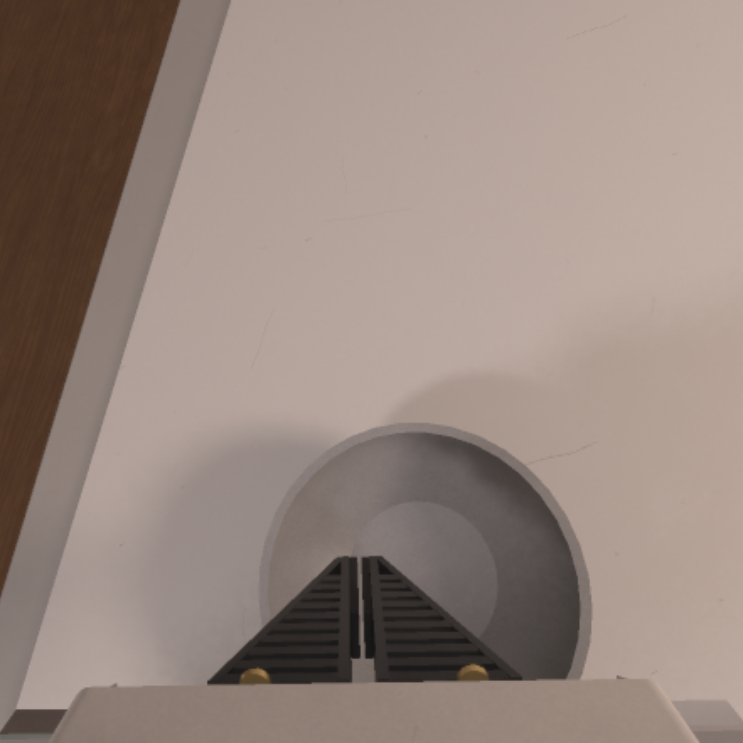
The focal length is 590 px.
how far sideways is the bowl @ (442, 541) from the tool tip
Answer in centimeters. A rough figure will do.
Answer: right 3
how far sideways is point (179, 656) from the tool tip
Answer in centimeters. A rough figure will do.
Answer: left 6
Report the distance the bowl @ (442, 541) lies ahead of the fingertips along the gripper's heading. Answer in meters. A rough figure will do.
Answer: 0.05
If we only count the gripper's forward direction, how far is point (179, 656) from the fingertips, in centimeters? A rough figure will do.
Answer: 5
